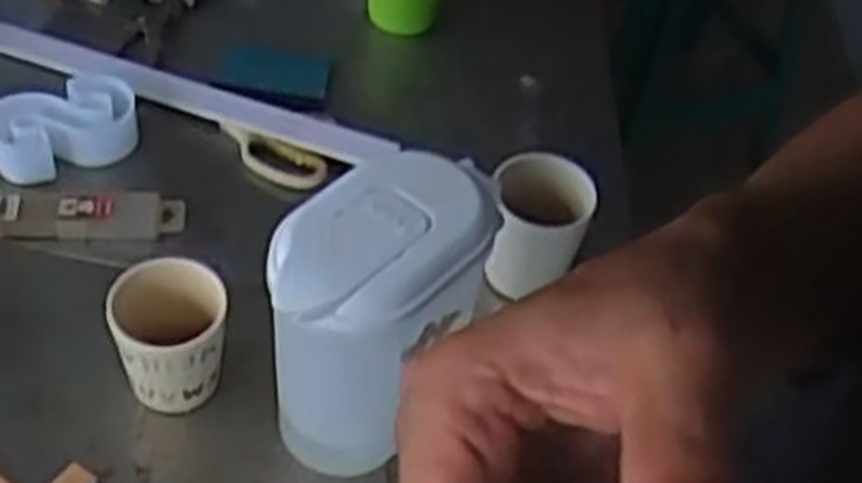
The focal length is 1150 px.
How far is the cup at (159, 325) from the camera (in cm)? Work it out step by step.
Opposite edges: (169, 256), (169, 415)
True size ≈ 10.4 cm
Apparent size = 415 - 256 = 159 px
Distance = focal length * true size / apparent size = 1150 * 10.4 / 159 = 75.2 cm
